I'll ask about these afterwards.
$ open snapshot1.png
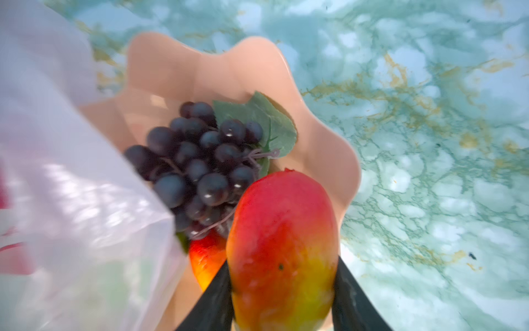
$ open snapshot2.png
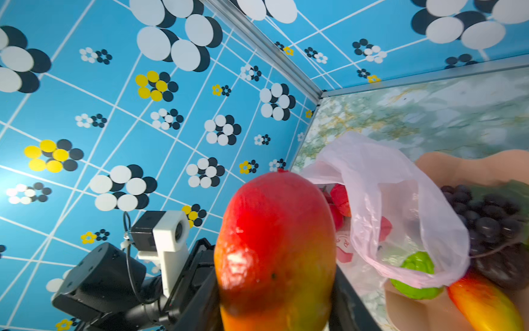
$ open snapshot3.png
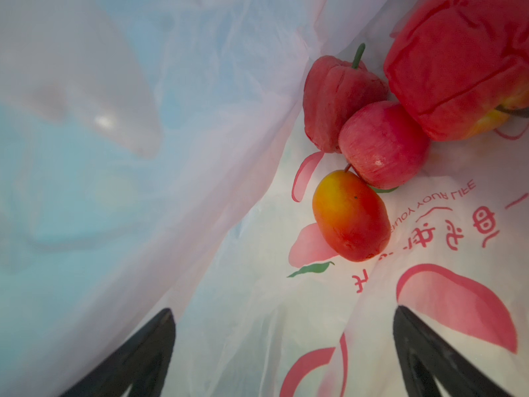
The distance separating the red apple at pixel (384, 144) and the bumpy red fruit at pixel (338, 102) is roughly 5.5 cm.
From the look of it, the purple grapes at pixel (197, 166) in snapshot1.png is 11.6 cm from the camera.
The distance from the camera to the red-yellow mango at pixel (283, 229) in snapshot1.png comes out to 6.8 cm.
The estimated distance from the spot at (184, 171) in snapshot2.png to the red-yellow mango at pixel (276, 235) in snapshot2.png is 62.0 cm.
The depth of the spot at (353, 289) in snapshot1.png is 6.6 cm.
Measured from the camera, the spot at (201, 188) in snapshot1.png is 10.8 cm away.
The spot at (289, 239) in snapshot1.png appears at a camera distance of 6.7 cm.
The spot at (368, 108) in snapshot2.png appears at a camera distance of 52.8 cm.
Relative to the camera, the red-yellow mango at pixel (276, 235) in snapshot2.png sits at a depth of 6.9 cm.
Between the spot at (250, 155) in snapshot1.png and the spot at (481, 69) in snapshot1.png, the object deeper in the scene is the spot at (481, 69) in snapshot1.png.
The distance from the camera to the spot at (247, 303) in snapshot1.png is 6.7 cm.
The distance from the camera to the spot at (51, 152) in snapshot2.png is 50.2 cm.
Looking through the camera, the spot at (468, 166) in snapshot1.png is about 17.3 cm away.
